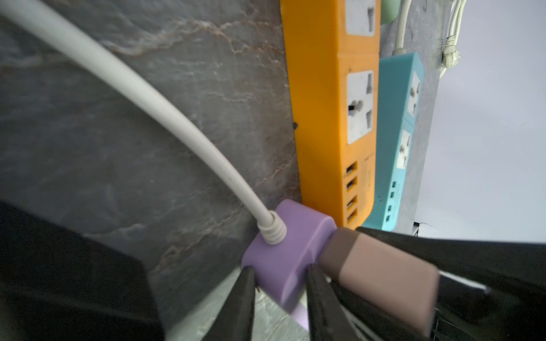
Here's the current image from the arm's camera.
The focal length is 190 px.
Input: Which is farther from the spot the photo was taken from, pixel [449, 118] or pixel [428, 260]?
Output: Pixel [449, 118], it's more distant.
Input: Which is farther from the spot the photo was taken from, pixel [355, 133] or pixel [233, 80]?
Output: Pixel [355, 133], it's more distant.
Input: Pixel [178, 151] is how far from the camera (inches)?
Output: 2.9 inches or so.
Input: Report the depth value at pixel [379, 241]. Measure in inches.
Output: 3.6 inches.
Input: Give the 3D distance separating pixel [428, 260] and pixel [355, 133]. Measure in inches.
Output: Somewhere around 2.6 inches.
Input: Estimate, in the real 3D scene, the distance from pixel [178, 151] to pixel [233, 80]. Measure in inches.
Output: The distance is about 1.5 inches.
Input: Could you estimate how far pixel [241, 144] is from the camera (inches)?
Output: Roughly 3.7 inches.
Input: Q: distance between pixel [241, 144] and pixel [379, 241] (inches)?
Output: Best guess: 3.1 inches.
